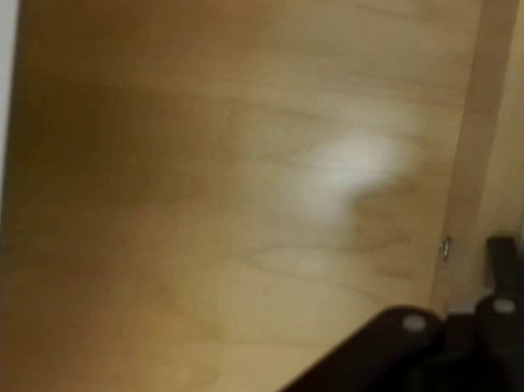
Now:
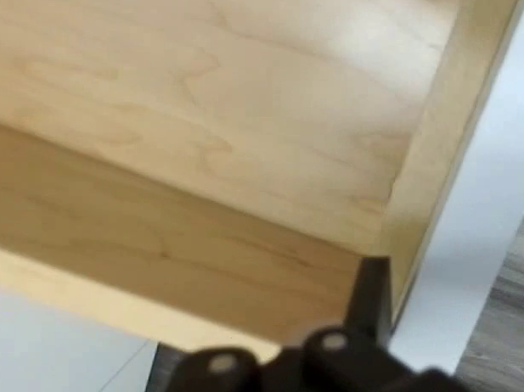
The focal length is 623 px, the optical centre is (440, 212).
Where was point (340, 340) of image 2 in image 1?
on the gripper
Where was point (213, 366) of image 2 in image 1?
on the gripper
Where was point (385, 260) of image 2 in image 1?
on the gripper
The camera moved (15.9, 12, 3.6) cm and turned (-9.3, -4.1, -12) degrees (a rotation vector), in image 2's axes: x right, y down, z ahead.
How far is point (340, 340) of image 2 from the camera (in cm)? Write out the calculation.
Match in image 1: it moves with the camera, so can't triangulate
Depth ≈ 11.5 cm
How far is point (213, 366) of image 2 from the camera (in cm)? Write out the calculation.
Match in image 1: it moves with the camera, so can't triangulate
Depth ≈ 10.4 cm
